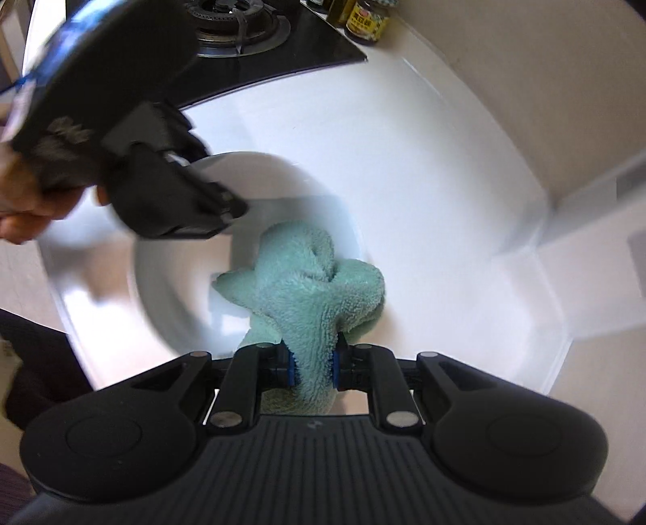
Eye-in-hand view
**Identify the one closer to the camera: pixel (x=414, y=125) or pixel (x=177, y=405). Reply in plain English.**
Looks like pixel (x=177, y=405).

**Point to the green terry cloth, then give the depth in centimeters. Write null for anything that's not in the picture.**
(x=311, y=291), 11.2 centimeters

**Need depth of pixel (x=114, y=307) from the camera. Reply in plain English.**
Close to 21.2 centimeters.

